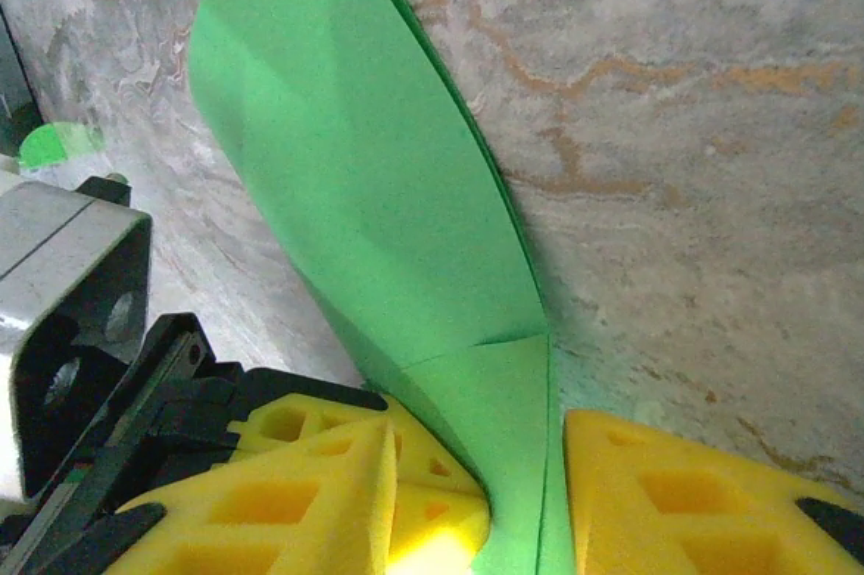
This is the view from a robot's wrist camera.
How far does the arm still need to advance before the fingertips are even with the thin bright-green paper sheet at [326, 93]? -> Depth-wise, along the approach, the thin bright-green paper sheet at [326, 93] lies in front of the fingers by 6.0 cm.
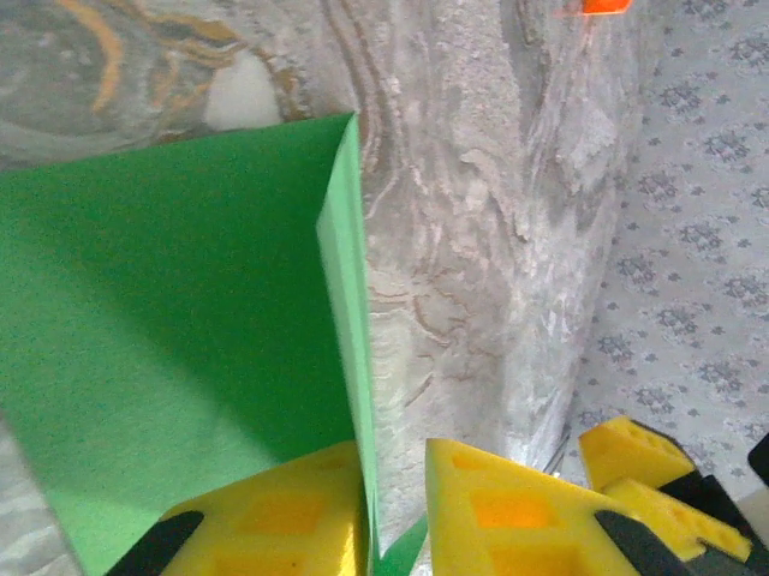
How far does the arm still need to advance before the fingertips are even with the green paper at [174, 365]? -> Depth-wise, along the approach, the green paper at [174, 365] lies in front of the fingers by 1.5 cm.
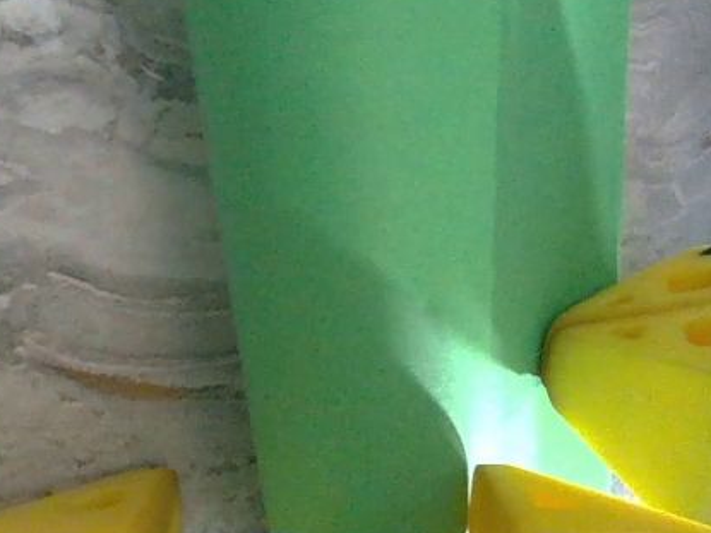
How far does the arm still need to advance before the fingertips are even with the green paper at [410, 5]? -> Depth-wise, along the approach, the green paper at [410, 5] lies in front of the fingers by 1.6 cm.
